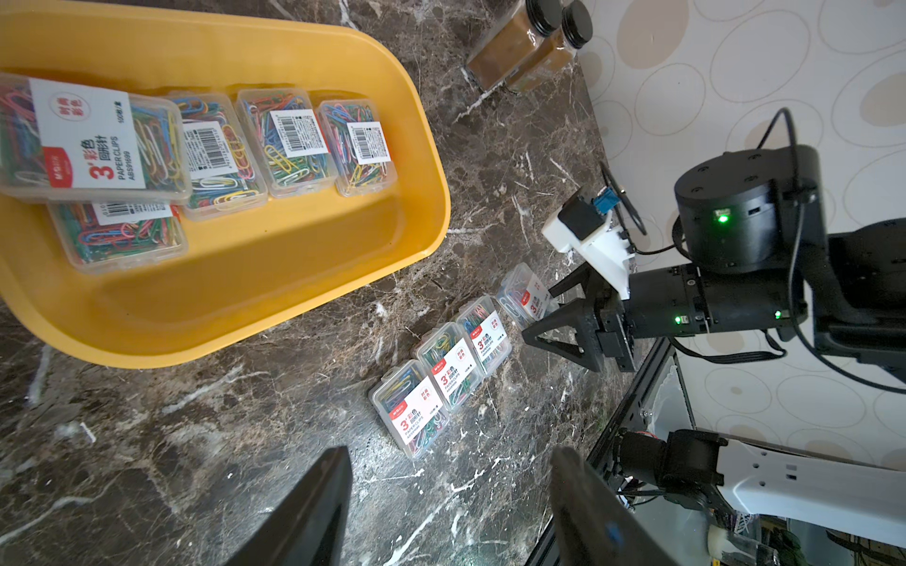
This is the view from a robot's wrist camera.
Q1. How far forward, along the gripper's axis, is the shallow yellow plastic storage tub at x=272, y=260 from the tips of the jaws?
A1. 160mm.

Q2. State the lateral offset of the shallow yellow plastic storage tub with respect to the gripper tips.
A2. Left by 134mm.

